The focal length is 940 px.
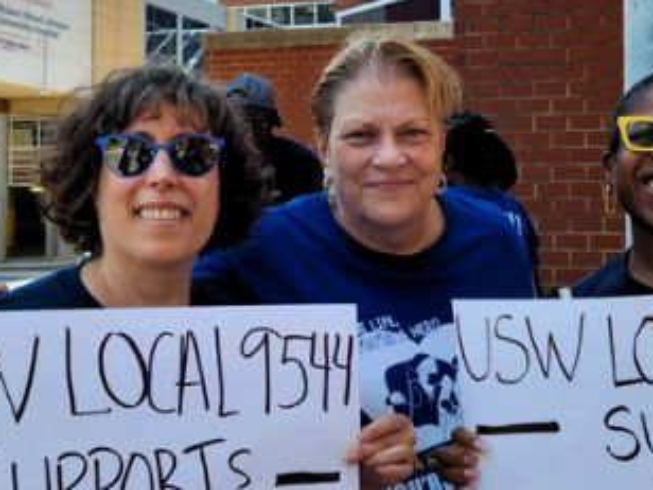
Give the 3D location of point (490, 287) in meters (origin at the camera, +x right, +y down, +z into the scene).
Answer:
(0.35, 0.09, 1.96)

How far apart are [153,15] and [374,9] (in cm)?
3159

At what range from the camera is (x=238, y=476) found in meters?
1.67

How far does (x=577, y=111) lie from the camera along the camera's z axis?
5.92 metres

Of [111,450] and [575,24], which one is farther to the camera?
[575,24]

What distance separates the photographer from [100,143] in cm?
179

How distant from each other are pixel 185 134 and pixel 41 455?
0.64 m

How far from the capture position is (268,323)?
172 centimetres

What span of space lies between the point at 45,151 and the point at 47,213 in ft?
0.45

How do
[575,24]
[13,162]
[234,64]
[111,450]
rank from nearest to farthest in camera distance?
[111,450], [575,24], [234,64], [13,162]

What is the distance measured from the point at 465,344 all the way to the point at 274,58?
845 cm

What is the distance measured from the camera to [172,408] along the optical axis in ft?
5.44

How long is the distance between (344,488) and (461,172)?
2909 millimetres

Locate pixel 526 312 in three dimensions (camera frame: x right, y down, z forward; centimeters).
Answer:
(38, 13, 177)

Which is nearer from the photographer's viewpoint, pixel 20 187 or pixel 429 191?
pixel 429 191

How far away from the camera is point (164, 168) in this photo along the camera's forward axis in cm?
175

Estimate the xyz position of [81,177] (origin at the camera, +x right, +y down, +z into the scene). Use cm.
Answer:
(-48, -13, 188)

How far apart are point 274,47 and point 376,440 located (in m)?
8.54

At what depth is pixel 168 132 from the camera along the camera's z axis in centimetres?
179

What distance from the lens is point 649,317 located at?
1.75m

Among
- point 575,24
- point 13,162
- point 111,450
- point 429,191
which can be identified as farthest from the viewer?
point 13,162

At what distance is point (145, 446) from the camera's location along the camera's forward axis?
1.63 meters

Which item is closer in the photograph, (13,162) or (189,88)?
(189,88)
